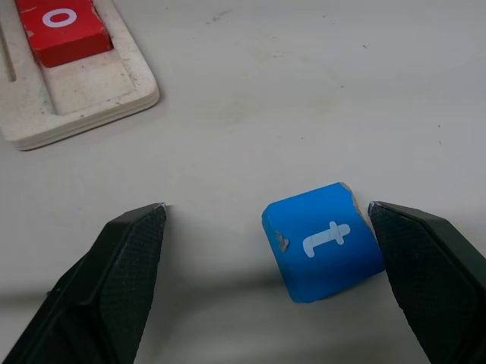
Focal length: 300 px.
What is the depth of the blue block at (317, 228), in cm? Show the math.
Physical size ≈ 3.1 cm
Edge pixels: (304, 193), (341, 290)
Size in pixels = √((341 − 304)² + (290 − 193)²) = 104 px
Depth = focal length × physical size ÷ size in pixels = 300 × 3.1 ÷ 104 = 8.9 cm
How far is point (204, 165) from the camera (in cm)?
11.3
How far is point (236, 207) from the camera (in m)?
0.106
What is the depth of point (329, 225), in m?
0.093
